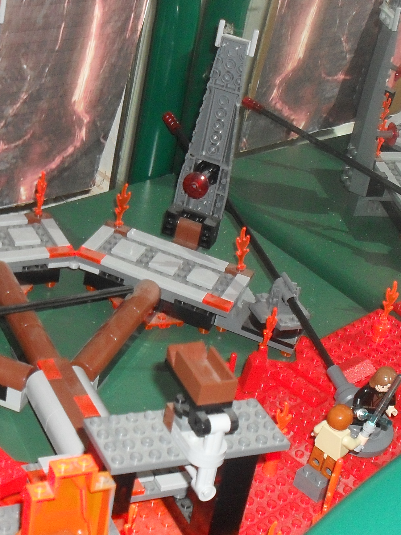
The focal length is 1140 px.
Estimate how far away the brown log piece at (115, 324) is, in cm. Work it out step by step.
Opposite edges: (156, 283), (83, 370)
True span ≈ 6.3 cm
Apparent span = √((156 − 83)² + (370 − 283)²) = 114 px
Depth = focal length × true span / apparent span = 1140 × 6.3 / 114 = 63.0 cm
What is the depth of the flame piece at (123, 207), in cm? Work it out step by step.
Opposite edges: (126, 183), (117, 227)
True span ≈ 2.8 cm
Apparent span = √((126 − 117)² + (227 − 183)²) = 45 px
Depth = focal length × true span / apparent span = 1140 × 2.8 / 45 = 70.9 cm
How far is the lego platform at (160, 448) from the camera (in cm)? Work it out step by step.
Opposite edges: (96, 448), (274, 422)
True span ≈ 7.5 cm
Apparent span = √((274 − 96)² + (448 − 422)²) = 180 px
Depth = focal length × true span / apparent span = 1140 × 7.5 / 180 = 47.5 cm
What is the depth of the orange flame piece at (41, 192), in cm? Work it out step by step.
Opposite edges: (44, 170), (38, 218)
True span ≈ 3.0 cm
Apparent span = √((44 − 38)² + (218 − 170)²) = 48 px
Depth = focal length × true span / apparent span = 1140 × 3.0 / 48 = 71.2 cm
